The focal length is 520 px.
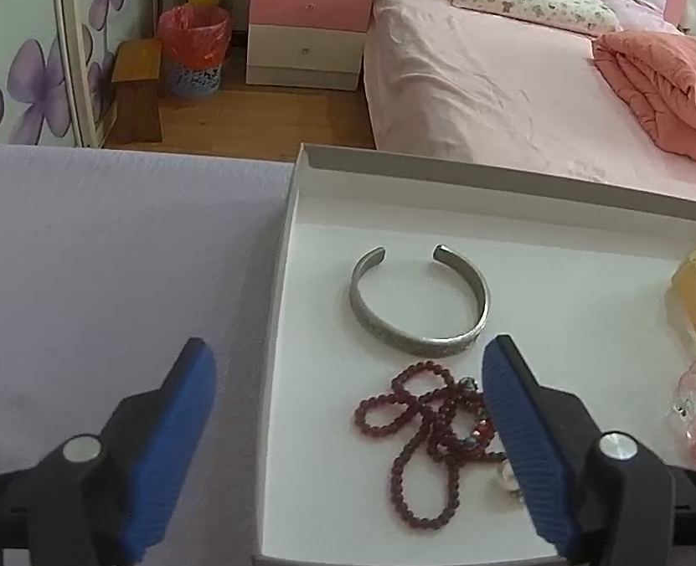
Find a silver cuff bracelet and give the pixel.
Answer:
[420,299]

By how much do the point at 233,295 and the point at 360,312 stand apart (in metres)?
0.06

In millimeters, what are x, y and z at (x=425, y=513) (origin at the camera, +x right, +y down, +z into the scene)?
(28, 87, 177)

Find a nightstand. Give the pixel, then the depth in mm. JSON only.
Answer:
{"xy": [307, 27], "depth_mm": 1649}

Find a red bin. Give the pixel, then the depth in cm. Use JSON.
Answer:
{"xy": [194, 48], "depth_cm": 153.6}

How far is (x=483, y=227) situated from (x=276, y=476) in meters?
0.18

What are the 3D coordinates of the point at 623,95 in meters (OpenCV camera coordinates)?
(0.773, -0.501, 1.218)

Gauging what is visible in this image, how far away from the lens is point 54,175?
0.895ft

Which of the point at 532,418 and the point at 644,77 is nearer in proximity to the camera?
the point at 532,418

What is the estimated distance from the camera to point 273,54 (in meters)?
1.72

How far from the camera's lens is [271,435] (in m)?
0.19

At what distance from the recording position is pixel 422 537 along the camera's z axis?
17.1 centimetres

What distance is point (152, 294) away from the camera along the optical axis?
0.23 m

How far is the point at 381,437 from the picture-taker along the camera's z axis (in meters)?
0.20

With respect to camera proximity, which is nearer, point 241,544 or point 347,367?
point 241,544

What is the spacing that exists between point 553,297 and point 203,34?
1.62 m

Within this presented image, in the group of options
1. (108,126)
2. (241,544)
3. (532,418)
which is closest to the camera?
(532,418)

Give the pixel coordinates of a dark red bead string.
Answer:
(425,441)

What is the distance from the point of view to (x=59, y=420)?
0.18 meters

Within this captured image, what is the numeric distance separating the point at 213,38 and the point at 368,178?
5.092 ft

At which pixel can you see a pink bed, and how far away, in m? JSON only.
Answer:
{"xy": [521, 85], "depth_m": 1.149}

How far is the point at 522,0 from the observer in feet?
4.75

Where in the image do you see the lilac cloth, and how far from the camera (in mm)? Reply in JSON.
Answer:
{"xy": [18, 278], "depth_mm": 220}
